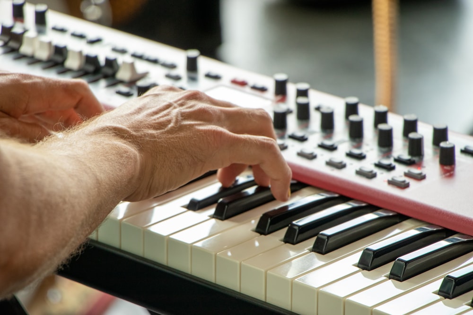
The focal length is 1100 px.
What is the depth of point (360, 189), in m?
0.88
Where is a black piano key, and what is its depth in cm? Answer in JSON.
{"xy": [354, 230], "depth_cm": 84.6}
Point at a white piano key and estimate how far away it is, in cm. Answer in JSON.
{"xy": [319, 260], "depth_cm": 81.6}
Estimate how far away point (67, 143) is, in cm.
80.9
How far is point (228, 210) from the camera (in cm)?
88.6
